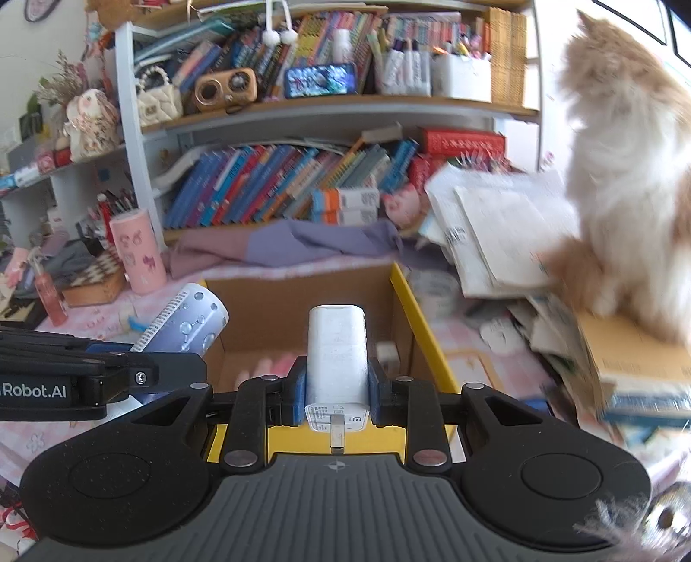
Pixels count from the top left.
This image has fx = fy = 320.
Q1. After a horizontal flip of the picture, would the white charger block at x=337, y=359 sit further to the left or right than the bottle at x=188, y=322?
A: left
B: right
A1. A: left

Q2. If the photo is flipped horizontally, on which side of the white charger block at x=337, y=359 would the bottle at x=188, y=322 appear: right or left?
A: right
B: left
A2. A: right

